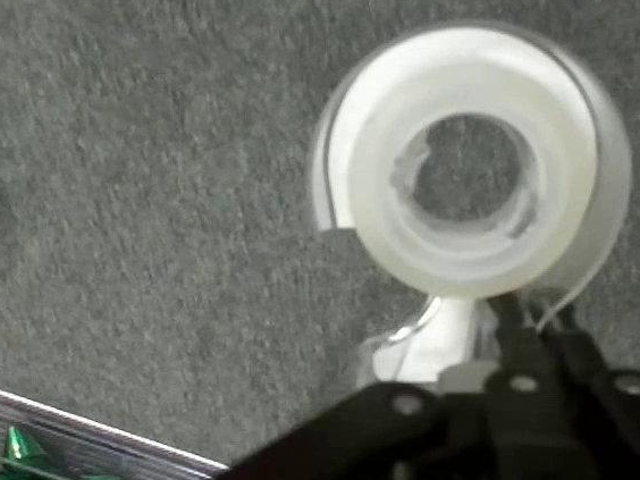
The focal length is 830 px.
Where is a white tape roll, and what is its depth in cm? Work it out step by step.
Location: (478, 70)
Edges: (314, 149), (630, 172)
Size in the image = √((630 - 314)² + (172 - 149)²) = 317 px
Physical size ≈ 6.3 cm
Depth = focal length × physical size / size in the image = 830 × 6.3 / 317 = 16.5 cm
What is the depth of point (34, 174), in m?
0.304
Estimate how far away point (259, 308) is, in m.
0.313
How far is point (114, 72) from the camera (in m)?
0.285
